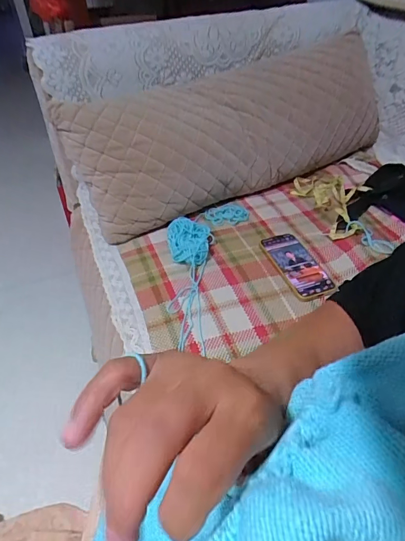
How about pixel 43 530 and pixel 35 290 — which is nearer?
pixel 43 530

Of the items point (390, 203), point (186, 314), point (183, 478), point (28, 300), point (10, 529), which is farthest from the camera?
point (28, 300)

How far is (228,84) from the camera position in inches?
34.46

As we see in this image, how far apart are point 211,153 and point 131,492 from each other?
72.3 cm

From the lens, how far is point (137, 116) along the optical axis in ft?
2.46

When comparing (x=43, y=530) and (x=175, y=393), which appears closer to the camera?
(x=175, y=393)

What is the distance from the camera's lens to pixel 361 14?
1067mm

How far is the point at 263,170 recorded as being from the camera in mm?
879

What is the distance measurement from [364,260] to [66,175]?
0.69 metres

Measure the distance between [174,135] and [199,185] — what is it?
0.347 ft

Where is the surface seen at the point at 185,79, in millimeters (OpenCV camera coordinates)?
(-39, -443, 911)

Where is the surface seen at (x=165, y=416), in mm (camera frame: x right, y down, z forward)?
(-15, 59, 158)

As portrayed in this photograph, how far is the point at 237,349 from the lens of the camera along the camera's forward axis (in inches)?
23.19

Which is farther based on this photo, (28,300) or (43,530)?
(28,300)

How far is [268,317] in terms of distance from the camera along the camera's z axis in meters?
0.64

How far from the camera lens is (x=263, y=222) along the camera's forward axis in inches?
32.66

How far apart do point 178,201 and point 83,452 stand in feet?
2.08

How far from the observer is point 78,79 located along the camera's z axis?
81.1 centimetres

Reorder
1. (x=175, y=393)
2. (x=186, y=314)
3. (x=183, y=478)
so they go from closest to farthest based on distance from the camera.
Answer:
1. (x=183, y=478)
2. (x=175, y=393)
3. (x=186, y=314)

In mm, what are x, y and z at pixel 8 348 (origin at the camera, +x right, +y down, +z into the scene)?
(-532, 212, 1075)

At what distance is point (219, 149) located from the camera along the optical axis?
0.80 metres

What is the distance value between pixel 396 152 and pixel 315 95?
0.878 ft

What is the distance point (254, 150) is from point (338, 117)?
261 millimetres
